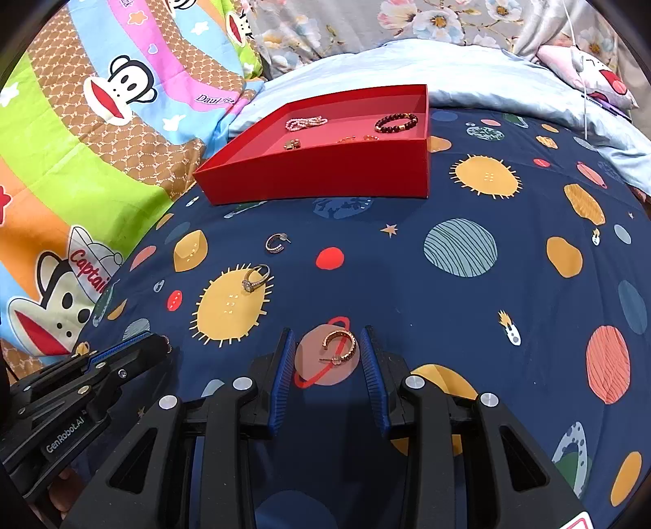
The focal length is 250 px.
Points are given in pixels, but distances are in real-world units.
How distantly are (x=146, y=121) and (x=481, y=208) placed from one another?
59.9cm

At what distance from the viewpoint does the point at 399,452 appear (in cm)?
8.7

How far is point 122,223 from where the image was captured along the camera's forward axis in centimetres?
27.5

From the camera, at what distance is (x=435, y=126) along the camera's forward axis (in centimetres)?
26.7

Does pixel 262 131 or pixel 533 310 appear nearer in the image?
pixel 533 310

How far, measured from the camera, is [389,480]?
3.14 inches

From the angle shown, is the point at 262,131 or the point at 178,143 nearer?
the point at 262,131

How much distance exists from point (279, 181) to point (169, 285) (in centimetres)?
14.1

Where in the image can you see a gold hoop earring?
[340, 346]

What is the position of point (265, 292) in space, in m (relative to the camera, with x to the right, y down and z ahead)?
(-0.041, 0.012, 0.167)

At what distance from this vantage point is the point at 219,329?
0.158 meters

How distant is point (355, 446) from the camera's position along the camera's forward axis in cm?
9.5

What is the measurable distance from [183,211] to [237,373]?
0.266m

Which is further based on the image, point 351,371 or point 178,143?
point 178,143

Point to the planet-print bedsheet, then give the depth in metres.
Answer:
(407,285), 0.141 metres

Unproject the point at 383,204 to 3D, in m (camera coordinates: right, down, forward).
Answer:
(0.044, -0.054, 0.186)

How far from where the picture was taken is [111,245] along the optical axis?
26.2cm

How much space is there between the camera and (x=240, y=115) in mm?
457

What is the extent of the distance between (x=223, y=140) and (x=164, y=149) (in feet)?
0.412
